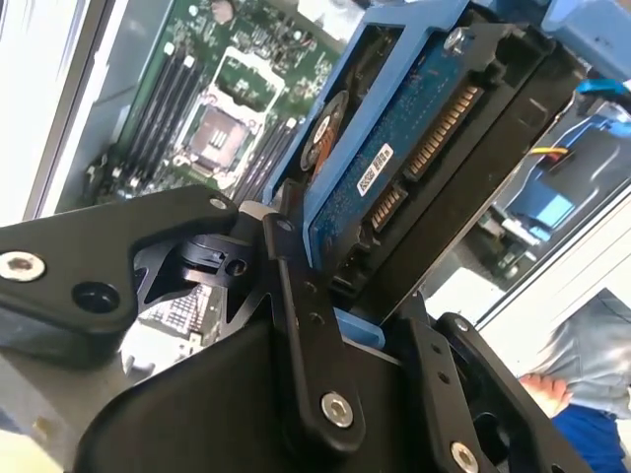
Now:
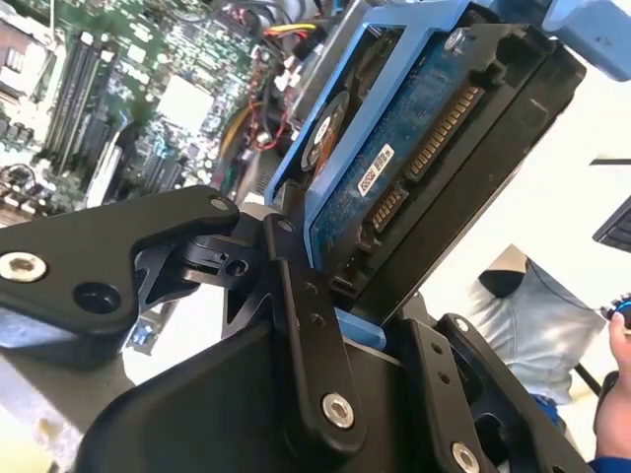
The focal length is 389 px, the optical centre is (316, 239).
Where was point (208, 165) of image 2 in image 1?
hidden
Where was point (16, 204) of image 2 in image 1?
hidden
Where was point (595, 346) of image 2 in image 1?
out of view
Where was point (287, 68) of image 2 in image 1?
hidden
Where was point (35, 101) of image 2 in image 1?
[227, 172]
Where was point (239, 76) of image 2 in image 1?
hidden
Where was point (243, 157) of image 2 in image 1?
hidden
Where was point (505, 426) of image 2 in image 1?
on the gripper
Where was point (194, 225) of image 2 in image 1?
on the gripper
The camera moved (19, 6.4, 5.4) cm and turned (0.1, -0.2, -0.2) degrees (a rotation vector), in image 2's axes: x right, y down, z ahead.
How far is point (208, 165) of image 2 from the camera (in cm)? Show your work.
In image 1: hidden, so can't triangulate
Estimated depth ~ 44.3 cm
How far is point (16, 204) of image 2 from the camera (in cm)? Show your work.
In image 1: hidden, so can't triangulate
Estimated depth ~ 44.3 cm
